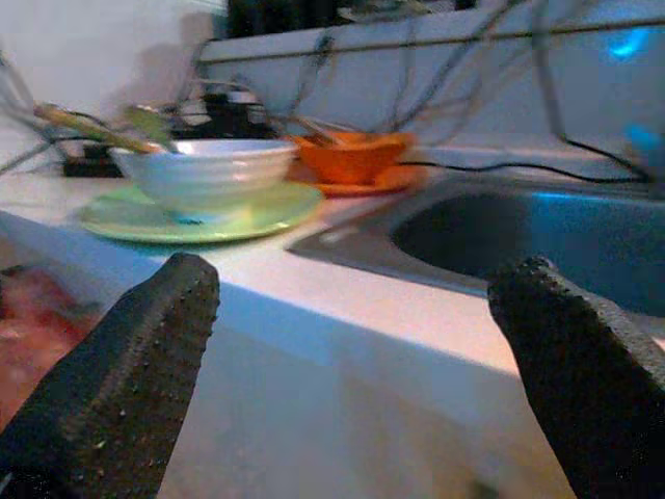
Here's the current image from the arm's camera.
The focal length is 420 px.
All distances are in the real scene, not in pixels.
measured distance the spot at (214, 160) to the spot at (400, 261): 6 inches
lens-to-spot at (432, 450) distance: 9 inches
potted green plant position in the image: can't see any potted green plant
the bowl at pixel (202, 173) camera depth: 13 inches
